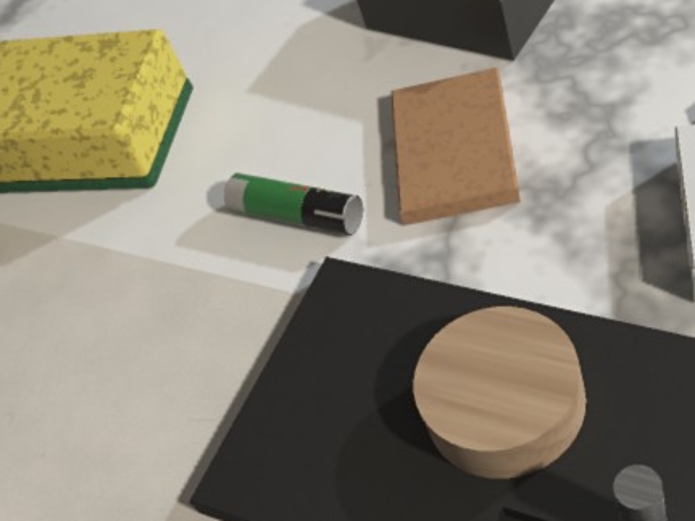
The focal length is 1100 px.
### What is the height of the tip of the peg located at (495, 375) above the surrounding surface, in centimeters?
around 1.6 cm

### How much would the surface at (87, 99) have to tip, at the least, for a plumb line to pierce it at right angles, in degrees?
around 0°

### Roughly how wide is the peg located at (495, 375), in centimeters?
around 4.7 cm

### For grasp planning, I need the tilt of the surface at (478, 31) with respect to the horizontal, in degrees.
around 90°

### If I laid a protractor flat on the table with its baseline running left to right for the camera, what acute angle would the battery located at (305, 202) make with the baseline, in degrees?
around 26°

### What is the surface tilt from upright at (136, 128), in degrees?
around 0°

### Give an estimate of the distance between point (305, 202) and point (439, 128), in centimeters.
around 5.6 cm

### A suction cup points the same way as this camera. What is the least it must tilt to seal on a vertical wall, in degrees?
around 49°

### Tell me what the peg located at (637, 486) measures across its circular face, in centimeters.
around 1.1 cm

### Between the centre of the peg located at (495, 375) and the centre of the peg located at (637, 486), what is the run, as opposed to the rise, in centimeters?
around 5.7 cm

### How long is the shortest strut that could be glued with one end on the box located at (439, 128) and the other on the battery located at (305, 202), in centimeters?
around 1.3 cm

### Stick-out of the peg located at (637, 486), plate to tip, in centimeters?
around 3.1 cm

